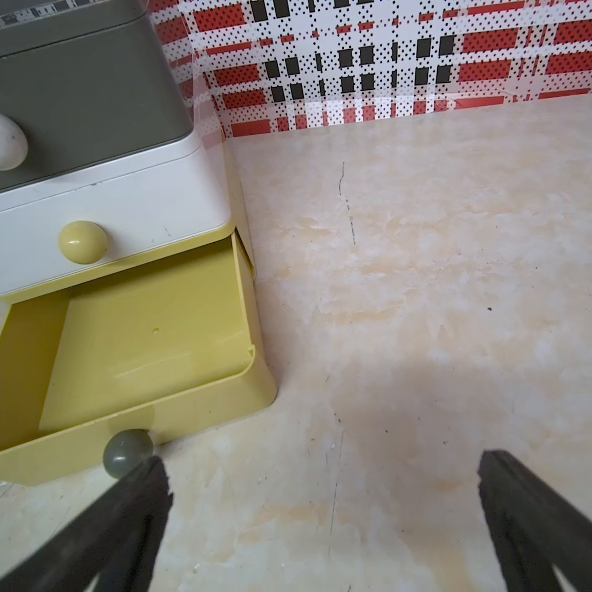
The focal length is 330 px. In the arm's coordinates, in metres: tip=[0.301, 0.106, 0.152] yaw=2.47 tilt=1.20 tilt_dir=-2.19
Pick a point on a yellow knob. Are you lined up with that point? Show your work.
Yellow knob: at (83, 239)
Spot straight below the gripper: (358, 549)
Error right in the picture ≈ -0.171 m
Error up in the picture ≈ 0.150 m
Picture right, in the arm's axes = (cos(yaw), sin(yaw)) = (cos(2.47), sin(2.47)) = (-0.783, 0.622)
Picture up, in the arm's axes = (-sin(yaw), cos(yaw)) = (-0.622, -0.783)
Move = error right × picture right + error up × picture up = -0.171 × (-0.783, 0.622) + 0.150 × (-0.622, -0.783) = (0.041, -0.224) m
Goal = tip + move = (0.301, 0.106) + (0.041, -0.224) = (0.342, -0.118) m
Distance to move = √(0.041² + (-0.224)²) = 0.228 m
Lined up (within 0.02 m)? 0.228 ≥ 0.02, so no
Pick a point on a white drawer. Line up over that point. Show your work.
White drawer: at (152, 204)
Spot straight below the gripper: (358, 549)
Error right in the picture ≈ -0.130 m
Error up in the picture ≈ 0.180 m
Picture right, in the arm's axes = (cos(yaw), sin(yaw)) = (cos(2.47), sin(2.47)) = (-0.783, 0.622)
Picture up, in the arm's axes = (-sin(yaw), cos(yaw)) = (-0.622, -0.783)
Move = error right × picture right + error up × picture up = -0.130 × (-0.783, 0.622) + 0.180 × (-0.622, -0.783) = (-0.010, -0.222) m
Goal = tip + move = (0.301, 0.106) + (-0.010, -0.222) = (0.291, -0.116) m
Distance to move = √((-0.010)² + (-0.222)²) = 0.222 m
Lined up before moving (within 0.02 m)? 0.222 ≥ 0.02, so no
